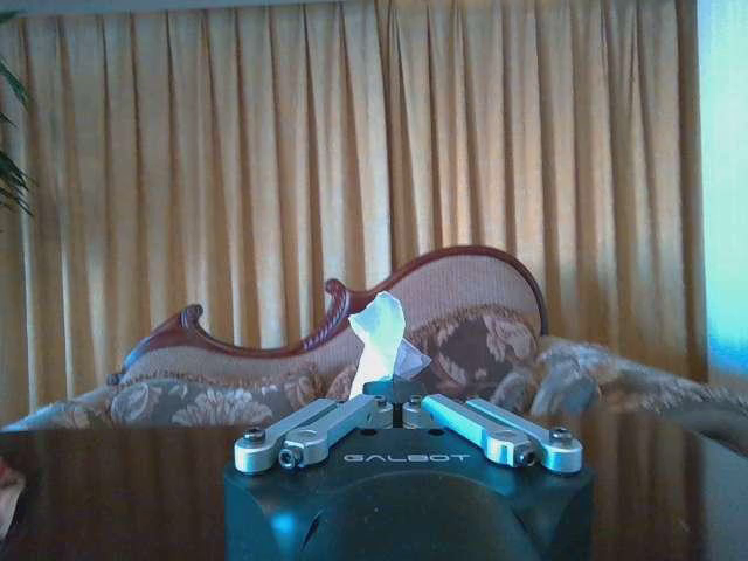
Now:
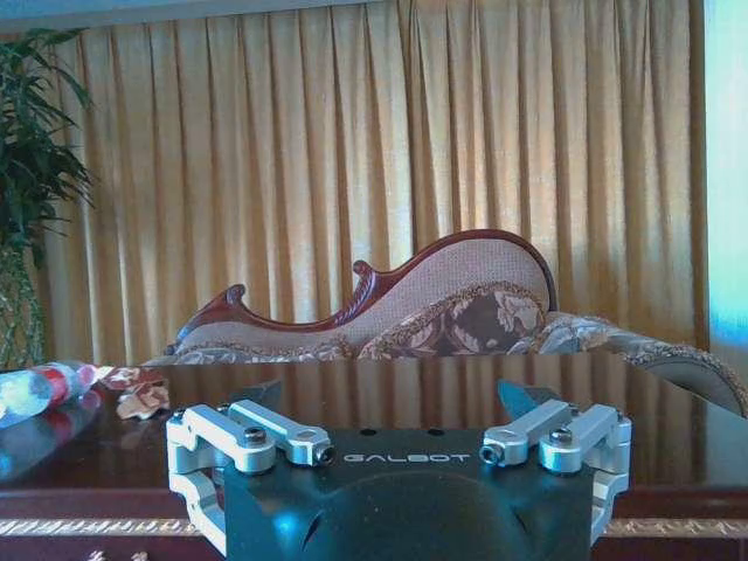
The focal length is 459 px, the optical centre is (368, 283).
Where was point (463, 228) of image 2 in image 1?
[445, 244]
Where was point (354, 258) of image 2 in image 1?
[327, 276]
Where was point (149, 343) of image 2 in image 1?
[94, 369]
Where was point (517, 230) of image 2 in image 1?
[503, 247]
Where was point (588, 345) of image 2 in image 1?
[599, 383]
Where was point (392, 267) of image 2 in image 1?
[368, 286]
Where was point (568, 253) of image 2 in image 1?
[556, 271]
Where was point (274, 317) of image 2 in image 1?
[236, 341]
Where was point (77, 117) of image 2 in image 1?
[16, 115]
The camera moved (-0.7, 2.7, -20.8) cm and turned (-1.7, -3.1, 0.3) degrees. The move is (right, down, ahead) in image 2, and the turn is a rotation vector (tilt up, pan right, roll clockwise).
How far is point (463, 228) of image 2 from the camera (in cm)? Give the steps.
Match in image 1: (445, 244)
Lens distortion: small
With the camera's turn undone = (445, 244) rotated by (1.7, 3.1, -0.3) degrees = (471, 229)
Disparity in x = 471 - 463 = 8 px, too small to triangulate
Estimated depth ≈ 249.6 cm
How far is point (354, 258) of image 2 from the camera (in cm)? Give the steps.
Match in image 1: (327, 276)
Lens distortion: small
With the camera's turn undone = (327, 276) rotated by (1.7, 3.1, -0.3) degrees = (352, 263)
Disparity in y = 263 - 258 = 5 px, too small to triangulate
Estimated depth ≈ 249.5 cm
